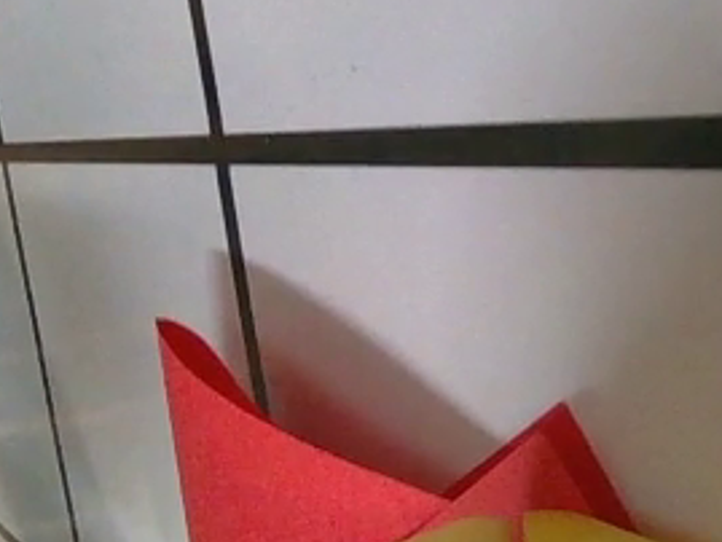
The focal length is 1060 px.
Which is nearer to us in this shot, point column 414, row 336 or point column 709, row 285?
point column 709, row 285

Camera distance of point column 717, row 108, in cm?
about 7.2 centimeters

Depth check: which is nearer the camera, point column 232, row 478 or point column 363, row 165?
point column 363, row 165

Work out how far point column 709, row 285 is from point column 414, row 336. Use cm.
about 4.1 centimeters

How far does the camera sit from point column 524, row 240, in cm?
about 9.3 centimeters

How far does the camera sit from point column 240, row 68, in cm?
about 13.0 centimeters

